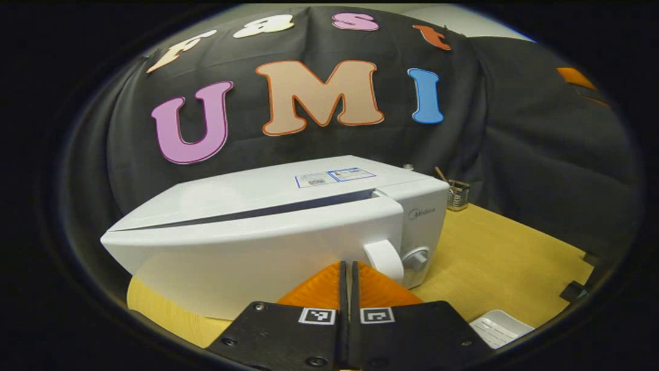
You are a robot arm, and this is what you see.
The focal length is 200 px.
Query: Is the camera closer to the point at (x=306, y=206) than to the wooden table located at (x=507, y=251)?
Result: Yes.
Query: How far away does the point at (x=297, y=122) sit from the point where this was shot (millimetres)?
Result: Approximately 531 mm.
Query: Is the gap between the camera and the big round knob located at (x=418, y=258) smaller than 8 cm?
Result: No.
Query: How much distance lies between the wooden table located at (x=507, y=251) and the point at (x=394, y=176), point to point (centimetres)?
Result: Approximately 37.4 cm.
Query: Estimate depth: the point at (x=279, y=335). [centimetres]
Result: Approximately 5.2 cm.
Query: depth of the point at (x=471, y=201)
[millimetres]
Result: Approximately 718 mm.
